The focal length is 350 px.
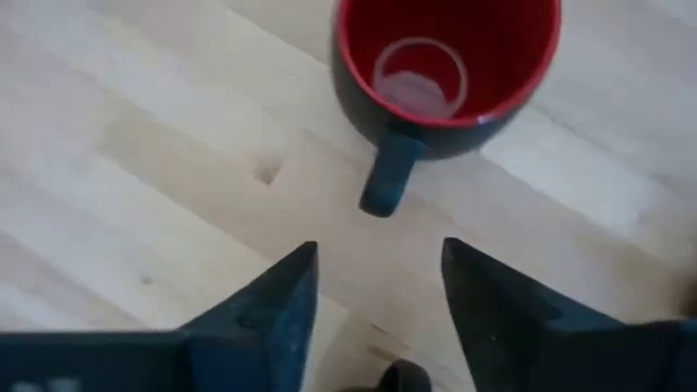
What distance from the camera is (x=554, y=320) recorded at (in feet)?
0.199

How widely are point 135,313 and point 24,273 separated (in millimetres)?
95

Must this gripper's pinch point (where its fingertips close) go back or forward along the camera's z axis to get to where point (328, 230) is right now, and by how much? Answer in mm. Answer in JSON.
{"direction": "forward", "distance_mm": 144}

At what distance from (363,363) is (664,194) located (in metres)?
0.237

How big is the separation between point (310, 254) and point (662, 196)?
0.263 metres

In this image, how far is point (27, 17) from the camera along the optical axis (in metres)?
0.262

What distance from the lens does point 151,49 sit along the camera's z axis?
10.10 inches

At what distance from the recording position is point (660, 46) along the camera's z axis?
0.231m

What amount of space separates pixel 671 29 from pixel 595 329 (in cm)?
27.6

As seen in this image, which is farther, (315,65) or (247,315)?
(315,65)

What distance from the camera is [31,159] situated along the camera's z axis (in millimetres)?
268

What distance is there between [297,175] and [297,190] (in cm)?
1.0

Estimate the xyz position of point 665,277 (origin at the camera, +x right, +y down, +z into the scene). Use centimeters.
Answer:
(21.5, 5.4, 23.7)

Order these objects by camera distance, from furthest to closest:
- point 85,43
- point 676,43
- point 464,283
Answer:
point 85,43
point 676,43
point 464,283

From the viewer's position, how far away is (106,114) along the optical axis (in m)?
0.262

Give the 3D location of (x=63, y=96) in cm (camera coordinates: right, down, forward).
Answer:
(-21.5, -7.6, 26.3)

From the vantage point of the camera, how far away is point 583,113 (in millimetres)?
236

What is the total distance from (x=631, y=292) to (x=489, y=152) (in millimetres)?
136

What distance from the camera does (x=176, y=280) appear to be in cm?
26.3

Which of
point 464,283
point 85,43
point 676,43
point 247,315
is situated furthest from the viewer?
point 85,43

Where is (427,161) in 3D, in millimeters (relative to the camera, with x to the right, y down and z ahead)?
(55, -24, 245)

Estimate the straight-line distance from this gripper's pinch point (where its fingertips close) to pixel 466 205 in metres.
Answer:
0.154

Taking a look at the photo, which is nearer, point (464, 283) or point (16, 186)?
point (464, 283)

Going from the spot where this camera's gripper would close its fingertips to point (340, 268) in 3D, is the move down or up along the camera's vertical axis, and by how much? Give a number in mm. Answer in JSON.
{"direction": "down", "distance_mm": 33}

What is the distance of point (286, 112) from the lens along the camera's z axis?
0.825 ft

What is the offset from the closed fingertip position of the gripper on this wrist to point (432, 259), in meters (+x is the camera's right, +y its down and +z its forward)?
(0.049, 0.026, 0.139)

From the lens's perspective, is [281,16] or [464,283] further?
[281,16]
